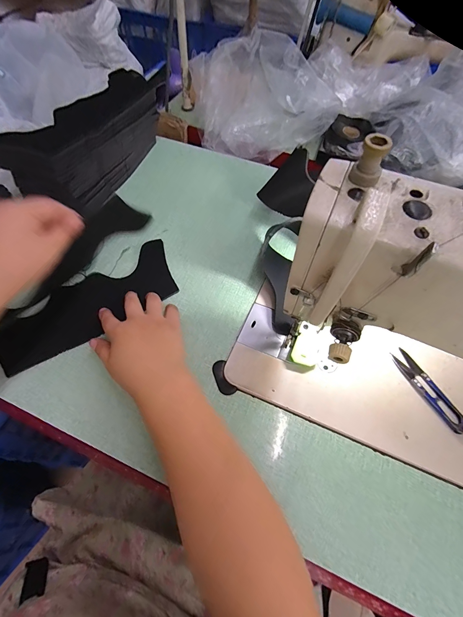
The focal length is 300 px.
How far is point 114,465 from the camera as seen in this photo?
320 mm

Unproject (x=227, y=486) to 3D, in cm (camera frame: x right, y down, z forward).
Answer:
(-0.3, 14.0, 23.5)

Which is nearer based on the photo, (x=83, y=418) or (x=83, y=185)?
(x=83, y=418)

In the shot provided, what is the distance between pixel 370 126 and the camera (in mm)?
617

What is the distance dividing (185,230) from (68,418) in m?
0.306

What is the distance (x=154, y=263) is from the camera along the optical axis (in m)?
0.435

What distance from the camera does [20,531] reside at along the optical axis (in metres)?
0.766

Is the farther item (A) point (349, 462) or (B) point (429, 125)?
(B) point (429, 125)

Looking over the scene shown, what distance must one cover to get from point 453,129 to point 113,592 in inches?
32.71

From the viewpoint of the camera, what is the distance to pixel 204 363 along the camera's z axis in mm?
364

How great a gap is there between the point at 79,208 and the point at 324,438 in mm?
479

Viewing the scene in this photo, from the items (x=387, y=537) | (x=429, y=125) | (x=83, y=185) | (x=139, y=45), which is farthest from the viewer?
(x=139, y=45)

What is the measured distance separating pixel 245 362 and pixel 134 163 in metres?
0.415

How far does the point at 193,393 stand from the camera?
0.277 m

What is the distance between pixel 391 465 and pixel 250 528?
178mm

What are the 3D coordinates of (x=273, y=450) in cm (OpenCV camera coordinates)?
(4.5, 15.1, 31.7)

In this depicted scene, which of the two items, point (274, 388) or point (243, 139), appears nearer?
point (274, 388)

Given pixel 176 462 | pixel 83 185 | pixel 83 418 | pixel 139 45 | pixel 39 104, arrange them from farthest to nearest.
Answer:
pixel 139 45
pixel 39 104
pixel 83 185
pixel 83 418
pixel 176 462

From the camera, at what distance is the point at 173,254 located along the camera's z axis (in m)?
0.450

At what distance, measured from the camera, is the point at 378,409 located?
0.337 metres

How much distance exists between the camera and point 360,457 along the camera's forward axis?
0.314 m

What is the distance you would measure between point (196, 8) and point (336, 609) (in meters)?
2.598

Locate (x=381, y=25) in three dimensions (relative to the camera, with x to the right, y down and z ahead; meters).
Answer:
(0.334, -0.629, 0.664)
